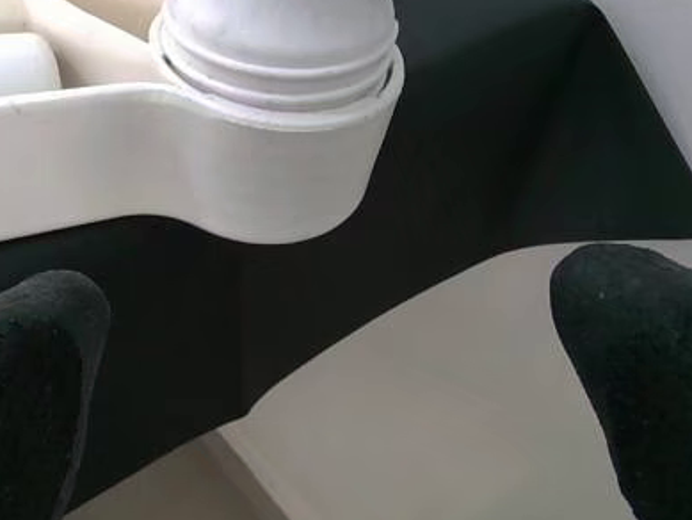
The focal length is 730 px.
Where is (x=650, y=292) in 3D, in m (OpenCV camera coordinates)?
(0.035, 0.004, 0.087)

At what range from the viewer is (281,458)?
0.84 m

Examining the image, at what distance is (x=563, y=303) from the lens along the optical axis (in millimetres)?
102

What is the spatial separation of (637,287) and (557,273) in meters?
0.02

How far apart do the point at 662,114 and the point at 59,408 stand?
32.0cm

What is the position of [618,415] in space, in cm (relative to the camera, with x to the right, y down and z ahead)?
(3.2, 1.8, 8.9)

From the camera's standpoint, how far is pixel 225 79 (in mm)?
159

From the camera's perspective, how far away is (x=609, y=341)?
0.298 ft

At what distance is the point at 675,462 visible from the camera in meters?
0.08

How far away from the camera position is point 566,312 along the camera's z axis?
0.10 meters

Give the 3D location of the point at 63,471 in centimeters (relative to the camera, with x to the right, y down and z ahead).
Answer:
(-3.1, 2.3, 7.9)

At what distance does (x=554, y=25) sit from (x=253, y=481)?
0.69 meters

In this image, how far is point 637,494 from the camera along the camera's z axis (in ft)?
0.28

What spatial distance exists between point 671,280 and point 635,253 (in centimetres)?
1.1

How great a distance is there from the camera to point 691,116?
326mm

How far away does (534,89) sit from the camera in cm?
33.3
